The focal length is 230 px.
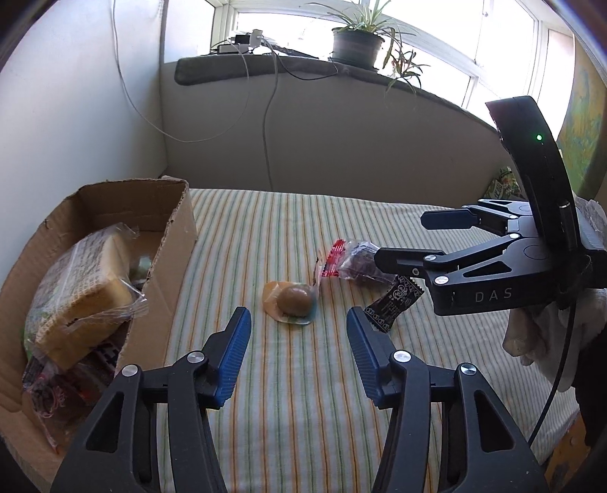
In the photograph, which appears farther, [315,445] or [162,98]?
[162,98]

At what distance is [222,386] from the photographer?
70mm

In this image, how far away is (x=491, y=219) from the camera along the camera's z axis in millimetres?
140

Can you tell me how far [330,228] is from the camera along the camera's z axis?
0.259 m

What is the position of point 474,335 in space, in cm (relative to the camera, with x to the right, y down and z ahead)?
(17.9, 8.5, 17.8)

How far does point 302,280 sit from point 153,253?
14.7 centimetres

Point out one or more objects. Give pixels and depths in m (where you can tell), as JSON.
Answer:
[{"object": "potted plant", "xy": [356, 49]}, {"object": "striped cloth", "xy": [303, 398], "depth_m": 0.134}, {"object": "cardboard box", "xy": [173, 242], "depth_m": 0.150}, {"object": "wrapped sponge cake", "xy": [79, 288]}, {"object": "window sill", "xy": [303, 64]}, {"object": "small black sachet", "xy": [394, 303], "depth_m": 0.178}]

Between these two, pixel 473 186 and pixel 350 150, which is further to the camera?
pixel 473 186

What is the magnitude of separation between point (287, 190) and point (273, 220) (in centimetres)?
43.3

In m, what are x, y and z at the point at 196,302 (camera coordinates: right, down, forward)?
(-0.083, 0.041, 0.174)

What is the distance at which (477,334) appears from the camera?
17.9cm

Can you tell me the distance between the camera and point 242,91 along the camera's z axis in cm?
45.6

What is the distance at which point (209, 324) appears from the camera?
163mm

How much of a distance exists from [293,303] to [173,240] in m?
0.101

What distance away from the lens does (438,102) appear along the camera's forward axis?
0.485 m

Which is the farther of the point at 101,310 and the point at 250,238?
the point at 250,238

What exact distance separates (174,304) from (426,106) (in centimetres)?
72.6

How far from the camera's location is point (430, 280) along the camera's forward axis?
0.353 feet
